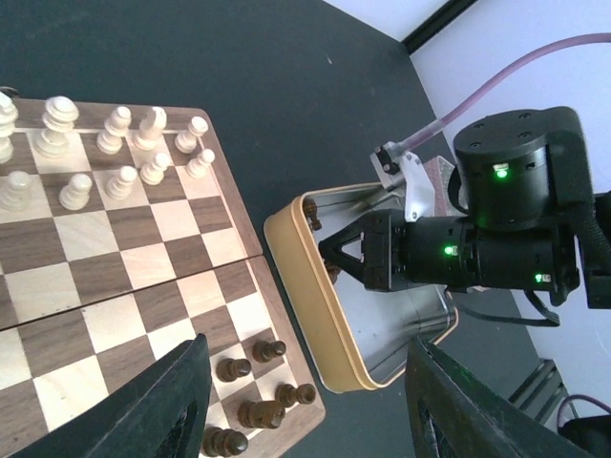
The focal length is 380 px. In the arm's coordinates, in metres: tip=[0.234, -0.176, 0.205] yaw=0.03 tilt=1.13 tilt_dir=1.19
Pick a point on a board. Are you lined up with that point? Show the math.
Board: at (183, 226)
Where the gripper would land if it went straight down: (100, 410)
Error right in the image ≈ 0.019 m
Error up in the image ≈ 0.125 m
Image right, in the arm's axes = (cos(yaw), sin(yaw)) = (cos(0.03), sin(0.03)) = (1.000, 0.030)
Image up, in the arm's axes = (-sin(yaw), cos(yaw)) = (-0.030, 1.000)
Move = error right × image right + error up × image up = 0.019 × (1.000, 0.030) + 0.125 × (-0.030, 1.000) = (0.015, 0.126) m
Goal = tip + move = (0.234, -0.176) + (0.015, 0.126) = (0.249, -0.050) m
Distance to move = √(0.015² + 0.126²) = 0.127 m
Lined up (within 0.02 m)? 0.127 ≥ 0.02, so no
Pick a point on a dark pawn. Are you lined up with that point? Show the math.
Dark pawn: at (263, 350)
Where the gripper would land if it went straight down: (100, 410)
Error right in the image ≈ 0.092 m
Error up in the image ≈ 0.044 m
Image right, in the arm's axes = (cos(yaw), sin(yaw)) = (cos(0.03), sin(0.03)) = (1.000, 0.030)
Image up, in the arm's axes = (-sin(yaw), cos(yaw)) = (-0.030, 1.000)
Move = error right × image right + error up × image up = 0.092 × (1.000, 0.030) + 0.044 × (-0.030, 1.000) = (0.091, 0.047) m
Goal = tip + move = (0.234, -0.176) + (0.091, 0.047) = (0.325, -0.129) m
Distance to move = √(0.091² + 0.047²) = 0.102 m
Lined up (within 0.02 m)? 0.102 ≥ 0.02, so no
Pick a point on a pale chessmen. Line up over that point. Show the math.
Pale chessmen: at (185, 142)
Where the gripper would land if it went straight down: (100, 410)
Error right in the image ≈ 0.003 m
Error up in the image ≈ 0.193 m
Image right, in the arm's axes = (cos(yaw), sin(yaw)) = (cos(0.03), sin(0.03)) = (1.000, 0.030)
Image up, in the arm's axes = (-sin(yaw), cos(yaw)) = (-0.030, 1.000)
Move = error right × image right + error up × image up = 0.003 × (1.000, 0.030) + 0.193 × (-0.030, 1.000) = (-0.003, 0.193) m
Goal = tip + move = (0.234, -0.176) + (-0.003, 0.193) = (0.231, 0.017) m
Distance to move = √((-0.003)² + 0.193²) = 0.193 m
Lined up already (within 0.02 m)? 0.193 ≥ 0.02, so no
